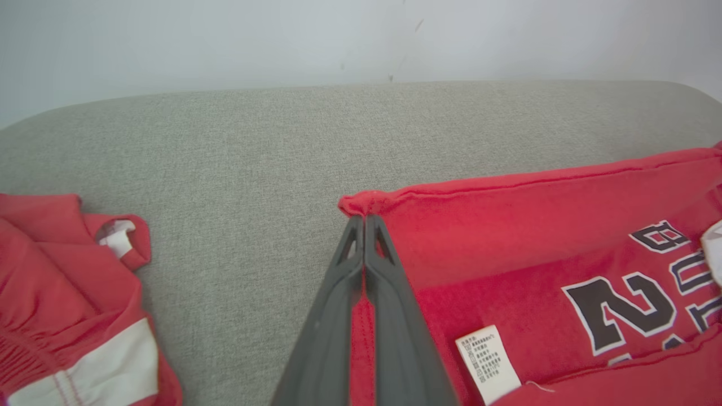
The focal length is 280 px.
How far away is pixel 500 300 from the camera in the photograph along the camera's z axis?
160 mm

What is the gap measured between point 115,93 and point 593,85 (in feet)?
2.242

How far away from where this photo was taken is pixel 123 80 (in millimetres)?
378

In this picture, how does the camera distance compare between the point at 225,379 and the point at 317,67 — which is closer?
the point at 225,379

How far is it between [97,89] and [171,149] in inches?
11.94

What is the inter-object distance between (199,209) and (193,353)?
8.6cm

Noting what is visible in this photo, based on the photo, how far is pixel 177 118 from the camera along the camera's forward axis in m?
0.237

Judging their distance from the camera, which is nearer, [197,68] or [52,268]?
[52,268]

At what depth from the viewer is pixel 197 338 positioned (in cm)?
13.8

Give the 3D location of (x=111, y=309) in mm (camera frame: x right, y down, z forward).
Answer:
(-117, 55, 127)

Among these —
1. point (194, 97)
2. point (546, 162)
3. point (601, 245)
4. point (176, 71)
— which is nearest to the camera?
point (601, 245)

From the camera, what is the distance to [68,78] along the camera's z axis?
35.5cm

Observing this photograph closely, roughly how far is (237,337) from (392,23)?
437 millimetres

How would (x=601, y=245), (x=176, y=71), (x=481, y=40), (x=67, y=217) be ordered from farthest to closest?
1. (x=481, y=40)
2. (x=176, y=71)
3. (x=601, y=245)
4. (x=67, y=217)

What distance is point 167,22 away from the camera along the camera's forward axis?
0.336m

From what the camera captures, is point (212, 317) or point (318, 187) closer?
point (212, 317)

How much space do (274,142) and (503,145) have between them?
0.200 meters

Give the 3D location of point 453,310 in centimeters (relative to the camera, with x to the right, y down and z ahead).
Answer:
(5.5, 6.7, 15.6)

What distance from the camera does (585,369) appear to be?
14.1 centimetres

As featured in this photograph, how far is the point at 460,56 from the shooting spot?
0.473 m

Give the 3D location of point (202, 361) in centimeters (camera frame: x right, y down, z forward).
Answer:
(-7.6, 8.3, 13.2)

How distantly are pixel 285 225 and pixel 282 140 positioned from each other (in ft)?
0.269

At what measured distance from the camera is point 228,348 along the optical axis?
13.6 cm
